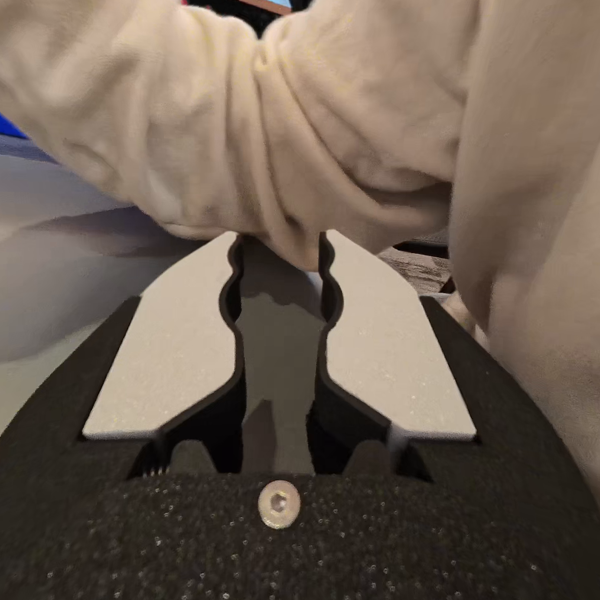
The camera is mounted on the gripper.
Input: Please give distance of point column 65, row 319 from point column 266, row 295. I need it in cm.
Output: 12.4 cm
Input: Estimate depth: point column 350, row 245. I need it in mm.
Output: 115 mm
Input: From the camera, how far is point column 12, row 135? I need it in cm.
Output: 28.6 cm
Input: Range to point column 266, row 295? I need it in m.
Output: 0.253 m
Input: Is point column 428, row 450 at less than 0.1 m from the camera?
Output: yep
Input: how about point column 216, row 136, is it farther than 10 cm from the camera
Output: yep
